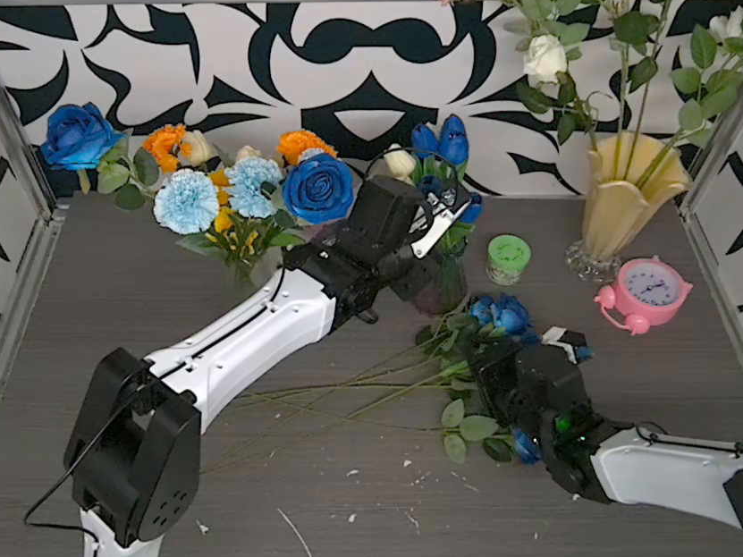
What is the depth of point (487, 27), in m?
1.024
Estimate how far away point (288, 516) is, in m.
0.875
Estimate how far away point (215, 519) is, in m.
0.874
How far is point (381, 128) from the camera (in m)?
1.156
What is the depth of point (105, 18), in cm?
100.0
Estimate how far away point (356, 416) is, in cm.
95.7
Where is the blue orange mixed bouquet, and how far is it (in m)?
(233, 200), 0.735 m
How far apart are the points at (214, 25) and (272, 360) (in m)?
0.629
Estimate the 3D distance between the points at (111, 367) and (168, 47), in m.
0.685
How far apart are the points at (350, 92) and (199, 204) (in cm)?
46.4
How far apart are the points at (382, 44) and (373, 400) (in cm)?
53.6
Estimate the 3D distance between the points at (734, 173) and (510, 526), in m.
0.732
